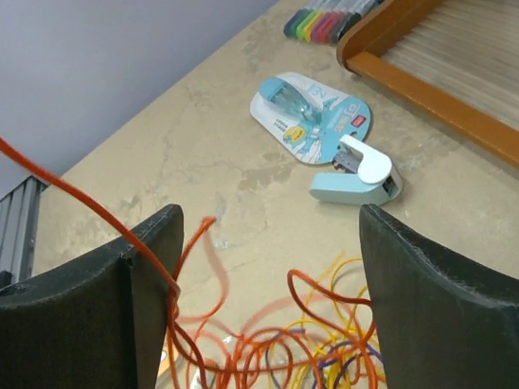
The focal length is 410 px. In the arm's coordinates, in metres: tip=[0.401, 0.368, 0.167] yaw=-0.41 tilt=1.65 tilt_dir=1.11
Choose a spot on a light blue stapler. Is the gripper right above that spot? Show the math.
Light blue stapler: at (368, 184)
Spot straight below the gripper: (398, 347)
Offset right in the picture ≈ 0.010 m, after correcting for the viewing angle (in raw pixels, the point is left of the landing spot)
Offset up in the picture ≈ 0.103 m
Picture right, in the arm's axes = (cos(yaw), sin(yaw)) = (cos(-0.41), sin(-0.41)) = (0.917, -0.399)
Picture up, in the arm's axes = (-sin(yaw), cos(yaw)) = (0.399, 0.917)
Move = offset right · picture right + offset up · picture up = 0.010 · (0.917, -0.399) + 0.103 · (0.399, 0.917) = (0.050, 0.090) m
Goal = tip + move = (0.401, 0.368) + (0.050, 0.090) = (0.451, 0.458) m
Length of the move = √(0.050² + 0.090²) = 0.103 m
Lined up (within 0.02 m)? 0.103 ≥ 0.02, so no
